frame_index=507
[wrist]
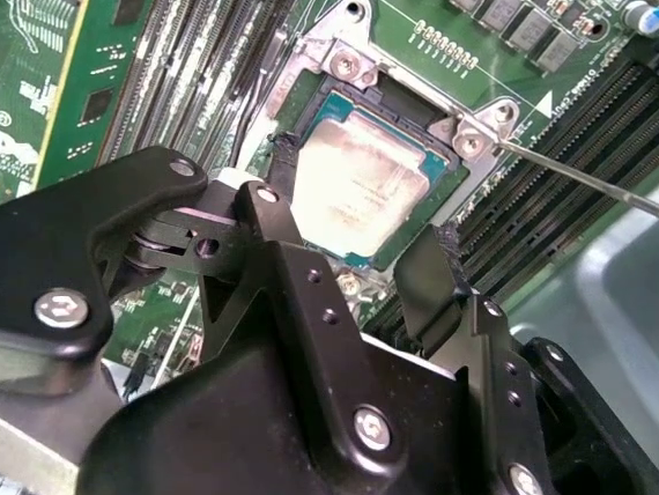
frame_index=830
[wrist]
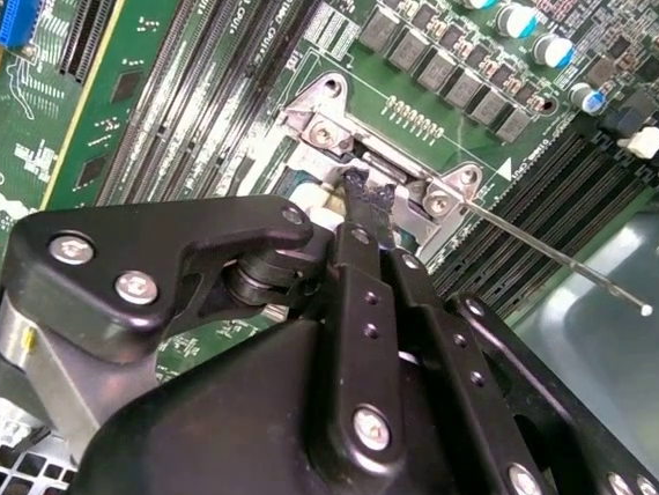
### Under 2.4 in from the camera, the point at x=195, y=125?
no

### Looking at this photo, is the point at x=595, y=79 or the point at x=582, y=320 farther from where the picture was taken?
The point at x=582, y=320 is deeper.

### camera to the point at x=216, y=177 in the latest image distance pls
Somewhere near 6.1 in.

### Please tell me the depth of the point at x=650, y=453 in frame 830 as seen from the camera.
5.3 in, roughly.

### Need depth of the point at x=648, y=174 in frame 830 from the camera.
The camera is 5.7 in from the point at x=648, y=174 in frame 830.

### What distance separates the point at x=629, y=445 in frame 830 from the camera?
Maybe 5.5 in.

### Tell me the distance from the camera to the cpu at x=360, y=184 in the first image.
Maybe 5.9 in.

